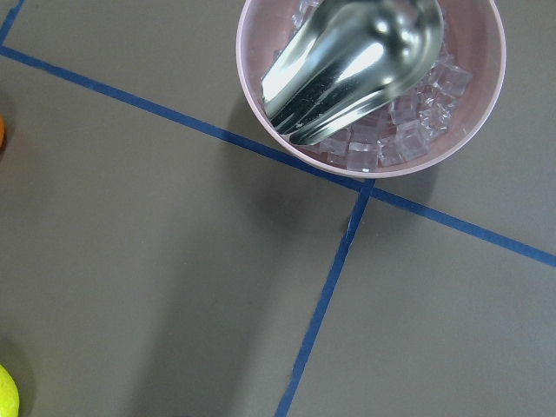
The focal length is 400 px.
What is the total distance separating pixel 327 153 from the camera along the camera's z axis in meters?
0.33

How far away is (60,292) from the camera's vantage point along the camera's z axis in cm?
37.5

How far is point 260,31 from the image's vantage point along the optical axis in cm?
33.5

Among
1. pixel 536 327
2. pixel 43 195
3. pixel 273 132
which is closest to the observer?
pixel 273 132

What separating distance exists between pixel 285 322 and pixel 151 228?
15.3 cm

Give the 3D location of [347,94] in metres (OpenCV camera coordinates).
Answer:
(0.054, -0.089, 0.318)

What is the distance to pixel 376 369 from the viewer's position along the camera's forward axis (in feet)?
1.18

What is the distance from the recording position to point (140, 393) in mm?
362

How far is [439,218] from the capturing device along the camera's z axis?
376 millimetres

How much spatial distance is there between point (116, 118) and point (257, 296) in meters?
0.22

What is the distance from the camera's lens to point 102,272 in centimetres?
37.7

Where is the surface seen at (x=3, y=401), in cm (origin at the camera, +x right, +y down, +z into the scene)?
(-24.0, 17.0, 34.7)

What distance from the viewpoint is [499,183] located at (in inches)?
14.93

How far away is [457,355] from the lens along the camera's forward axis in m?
0.36

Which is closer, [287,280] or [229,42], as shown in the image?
[287,280]

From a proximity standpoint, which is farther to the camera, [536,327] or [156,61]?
[156,61]

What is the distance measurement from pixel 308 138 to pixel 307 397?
22.8 cm

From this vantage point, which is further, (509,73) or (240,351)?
(509,73)

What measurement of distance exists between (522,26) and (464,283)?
0.860ft

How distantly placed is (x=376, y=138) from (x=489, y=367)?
0.23m

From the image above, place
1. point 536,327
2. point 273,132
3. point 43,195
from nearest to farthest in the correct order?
1. point 273,132
2. point 536,327
3. point 43,195

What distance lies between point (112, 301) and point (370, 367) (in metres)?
0.24

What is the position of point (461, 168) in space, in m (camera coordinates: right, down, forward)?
(0.174, -0.037, 0.382)
